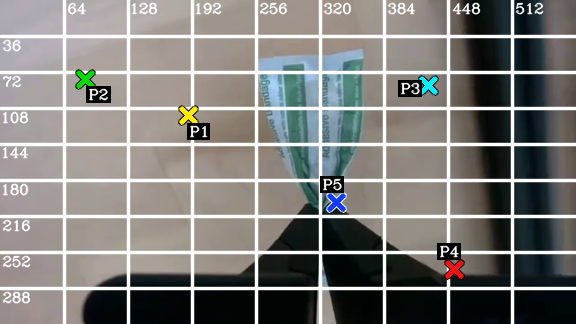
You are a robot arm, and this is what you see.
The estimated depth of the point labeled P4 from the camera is 16.3 cm.
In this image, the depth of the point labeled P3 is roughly 13.4 cm.
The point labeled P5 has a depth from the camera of 15.1 cm.
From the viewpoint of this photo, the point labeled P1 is 13.6 cm away.
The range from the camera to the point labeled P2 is 13.1 cm.
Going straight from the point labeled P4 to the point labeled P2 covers 21.2 cm.
